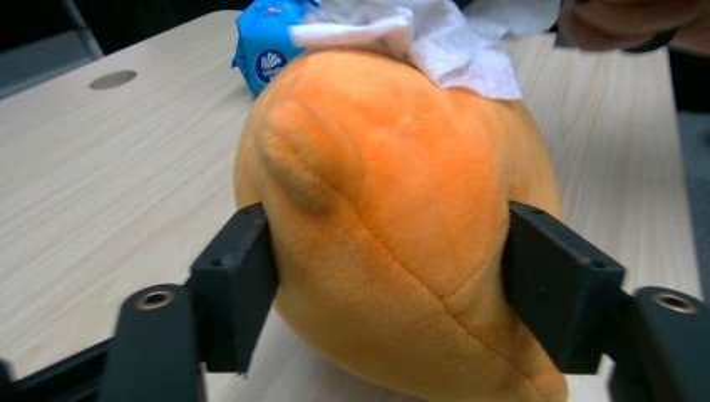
The camera is separated from point (223, 37) by 0.478 meters.
The orange plush toy at (394, 226) lies at a distance from point (531, 237) of about 0.030 meters.
The difference in camera distance, point (580, 148) minus point (370, 226), is 0.166 meters.
